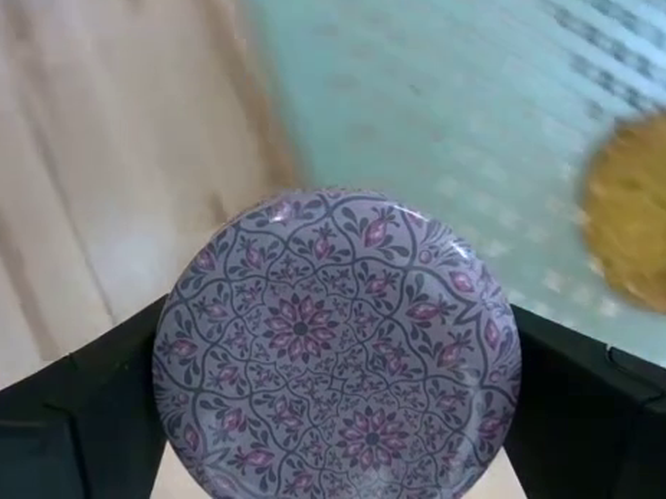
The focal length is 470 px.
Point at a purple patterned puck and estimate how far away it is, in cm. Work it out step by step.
Location: (338, 357)
Edges: (156, 345), (518, 345)
Apparent size = 518 - 156 = 362 px
Real size ≈ 6.0 cm
Distance = focal length * real size / apparent size = 470 * 6.0 / 362 = 7.8 cm
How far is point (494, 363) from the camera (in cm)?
7.5
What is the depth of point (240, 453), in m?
0.078
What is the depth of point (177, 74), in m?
0.285
